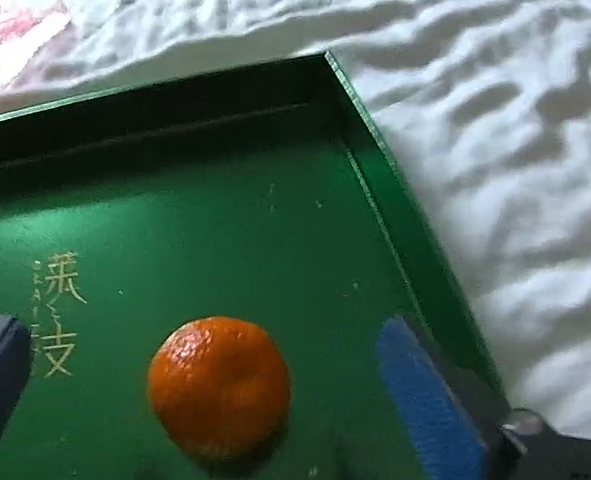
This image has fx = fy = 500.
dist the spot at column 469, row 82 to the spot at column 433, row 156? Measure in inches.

2.5 inches.

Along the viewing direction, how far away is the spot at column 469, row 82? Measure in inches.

10.5 inches.

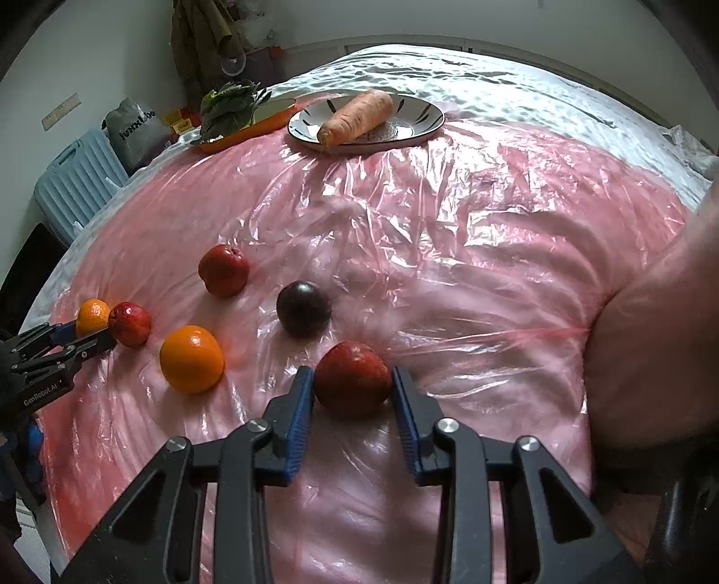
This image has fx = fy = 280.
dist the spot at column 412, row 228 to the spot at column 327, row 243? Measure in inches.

2.1 inches.

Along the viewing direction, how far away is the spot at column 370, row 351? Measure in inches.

4.3 inches.

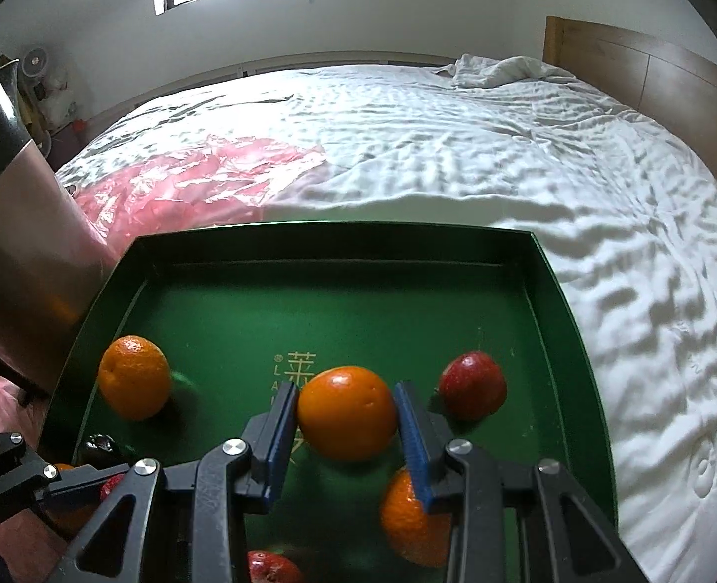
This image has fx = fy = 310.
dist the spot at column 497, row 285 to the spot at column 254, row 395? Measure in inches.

6.6 inches.

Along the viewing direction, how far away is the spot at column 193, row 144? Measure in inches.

15.3 inches.

